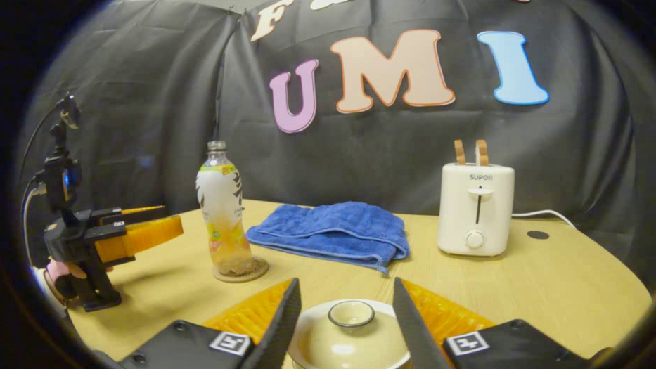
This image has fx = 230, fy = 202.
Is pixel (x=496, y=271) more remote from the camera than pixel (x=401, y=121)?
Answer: no
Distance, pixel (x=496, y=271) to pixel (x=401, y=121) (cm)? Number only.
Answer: 56.4
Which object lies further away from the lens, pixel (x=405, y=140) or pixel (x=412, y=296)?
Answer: pixel (x=405, y=140)
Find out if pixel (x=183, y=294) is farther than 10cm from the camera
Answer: yes
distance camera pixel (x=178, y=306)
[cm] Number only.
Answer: 21.1
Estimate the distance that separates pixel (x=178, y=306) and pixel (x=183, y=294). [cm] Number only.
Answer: 3.5
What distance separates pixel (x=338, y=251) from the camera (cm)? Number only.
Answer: 37.8
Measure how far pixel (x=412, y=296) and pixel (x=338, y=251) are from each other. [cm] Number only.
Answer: 27.6
